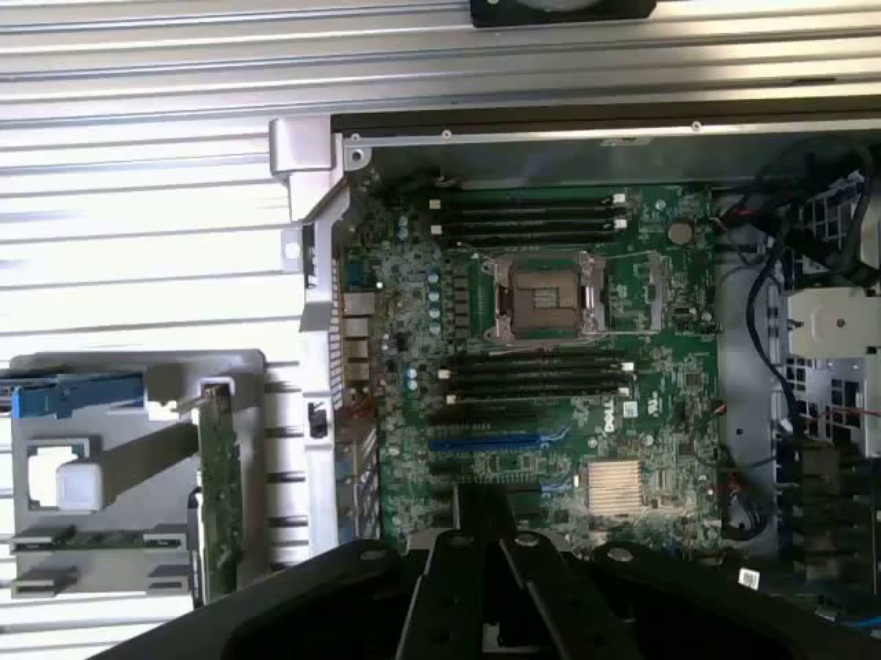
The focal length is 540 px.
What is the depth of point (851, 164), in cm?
39.1
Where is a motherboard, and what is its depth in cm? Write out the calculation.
Position in the image: (537, 358)
Edge pixels: (358, 365), (716, 371)
Apparent size = sqrt((716 - 358)^2 + (371 - 365)^2) = 358 px
True size: about 29.4 cm
Depth = focal length * true size / apparent size = 540 * 29.4 / 358 = 44.3 cm
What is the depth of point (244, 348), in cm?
46.7
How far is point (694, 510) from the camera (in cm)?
44.8
